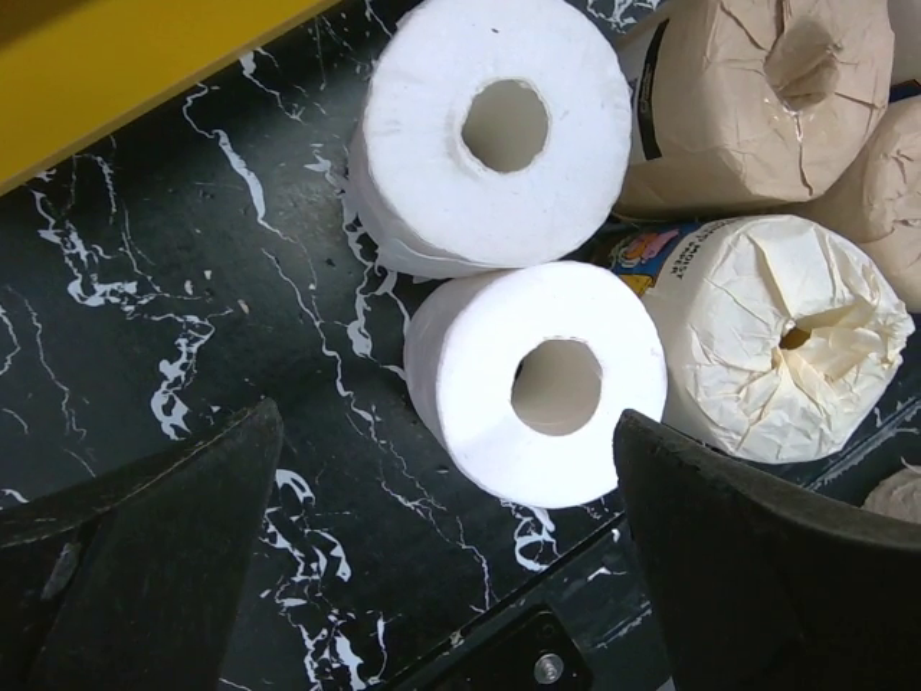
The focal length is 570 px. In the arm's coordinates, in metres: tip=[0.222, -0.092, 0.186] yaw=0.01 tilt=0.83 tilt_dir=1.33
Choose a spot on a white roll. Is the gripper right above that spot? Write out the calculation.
White roll: pixel (528, 435)
Going straight down, the gripper lands at: (368, 359)
Offset right in the picture ~ 0.054 m
Offset up in the picture ~ -0.024 m
Picture right, in the arm's axes = (cos(yaw), sin(yaw)) = (cos(0.01), sin(0.01)) = (1.000, 0.010)
Picture up, in the arm's axes = (-sin(yaw), cos(yaw)) = (-0.010, 1.000)
Move = offset right * picture right + offset up * picture up = 0.054 * (1.000, 0.010) + (-0.024) * (-0.010, 1.000) = (0.054, -0.023) m
New position = tip + move = (0.222, -0.092) + (0.054, -0.023) = (0.276, -0.115) m
Length of the move = sqrt(0.054**2 + (-0.023)**2) = 0.059 m
Lined up (within 0.02 m)? 0.059 >= 0.02, so no
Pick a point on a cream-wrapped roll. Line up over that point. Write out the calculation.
Cream-wrapped roll: pixel (759, 97)
Going straight down, the gripper lands at: (368, 359)
Offset right in the picture ~ 0.146 m
Offset up in the picture ~ 0.116 m
Picture right, in the arm's axes = (cos(yaw), sin(yaw)) = (cos(0.01), sin(0.01)) = (1.000, 0.010)
Picture up, in the arm's axes = (-sin(yaw), cos(yaw)) = (-0.010, 1.000)
Move = offset right * picture right + offset up * picture up = 0.146 * (1.000, 0.010) + 0.116 * (-0.010, 1.000) = (0.145, 0.117) m
New position = tip + move = (0.222, -0.092) + (0.145, 0.117) = (0.367, 0.025) m
Length of the move = sqrt(0.145**2 + 0.117**2) = 0.186 m
Lined up to begin with (within 0.02 m)? 0.186 >= 0.02, so no
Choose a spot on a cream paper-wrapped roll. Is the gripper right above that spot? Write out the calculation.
Cream paper-wrapped roll: pixel (785, 330)
Going straight down, the gripper lands at: (368, 359)
Offset right in the picture ~ 0.159 m
Offset up in the picture ~ 0.020 m
Picture right, in the arm's axes = (cos(yaw), sin(yaw)) = (cos(0.01), sin(0.01)) = (1.000, 0.010)
Picture up, in the arm's axes = (-sin(yaw), cos(yaw)) = (-0.010, 1.000)
Move = offset right * picture right + offset up * picture up = 0.159 * (1.000, 0.010) + 0.020 * (-0.010, 1.000) = (0.159, 0.022) m
New position = tip + move = (0.222, -0.092) + (0.159, 0.022) = (0.381, -0.070) m
Length of the move = sqrt(0.159**2 + 0.022**2) = 0.161 m
Lined up (within 0.02 m)? 0.161 >= 0.02, so no
